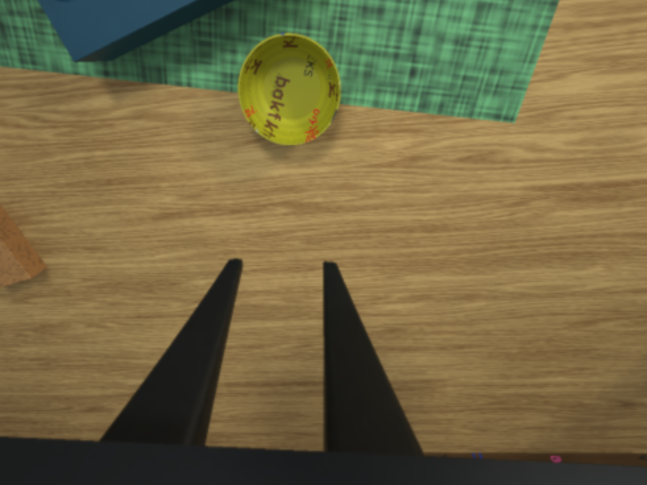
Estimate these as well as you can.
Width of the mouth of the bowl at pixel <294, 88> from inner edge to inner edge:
78 mm
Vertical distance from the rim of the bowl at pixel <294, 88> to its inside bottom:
30 mm
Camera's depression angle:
63°
